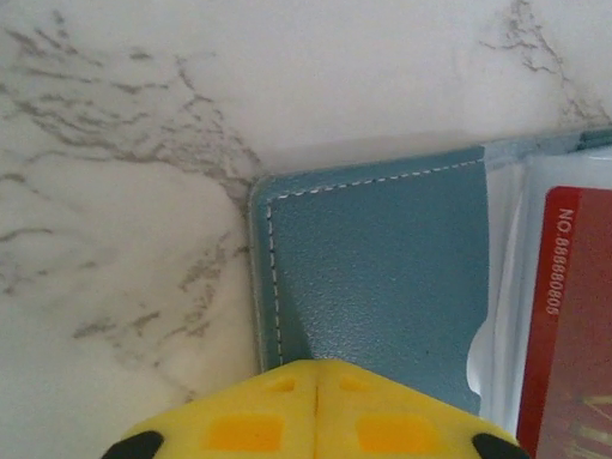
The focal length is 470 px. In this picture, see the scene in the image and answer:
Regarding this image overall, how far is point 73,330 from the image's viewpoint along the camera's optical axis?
69 millimetres

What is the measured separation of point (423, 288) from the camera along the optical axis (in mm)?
106

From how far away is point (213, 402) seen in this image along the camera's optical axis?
7.2 centimetres

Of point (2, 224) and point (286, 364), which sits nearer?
point (2, 224)

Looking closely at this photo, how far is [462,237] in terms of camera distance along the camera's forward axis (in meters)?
0.11

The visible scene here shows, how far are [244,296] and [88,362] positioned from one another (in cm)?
2.7

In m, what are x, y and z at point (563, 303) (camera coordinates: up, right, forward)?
(-0.018, 0.063, 0.113)

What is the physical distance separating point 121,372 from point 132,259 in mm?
19

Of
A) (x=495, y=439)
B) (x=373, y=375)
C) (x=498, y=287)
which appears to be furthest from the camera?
(x=498, y=287)

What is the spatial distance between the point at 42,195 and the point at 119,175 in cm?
1.0

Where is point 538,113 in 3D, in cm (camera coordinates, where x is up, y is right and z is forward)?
(3.1, 6.1, 12.3)

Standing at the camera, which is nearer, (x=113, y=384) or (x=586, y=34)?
(x=113, y=384)

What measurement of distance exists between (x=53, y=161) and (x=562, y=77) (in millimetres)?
124

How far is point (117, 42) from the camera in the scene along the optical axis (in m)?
0.06

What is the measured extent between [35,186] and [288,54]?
0.143ft

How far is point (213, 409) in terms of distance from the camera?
7.0 centimetres

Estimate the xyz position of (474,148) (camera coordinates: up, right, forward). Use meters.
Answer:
(0.019, 0.039, 0.108)

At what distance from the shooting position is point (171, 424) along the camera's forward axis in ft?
0.22

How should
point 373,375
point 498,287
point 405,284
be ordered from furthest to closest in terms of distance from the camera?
1. point 498,287
2. point 405,284
3. point 373,375

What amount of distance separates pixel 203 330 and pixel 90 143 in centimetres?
3.5

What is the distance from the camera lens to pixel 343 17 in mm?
83

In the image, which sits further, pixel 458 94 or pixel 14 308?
pixel 458 94

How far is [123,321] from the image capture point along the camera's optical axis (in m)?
0.07
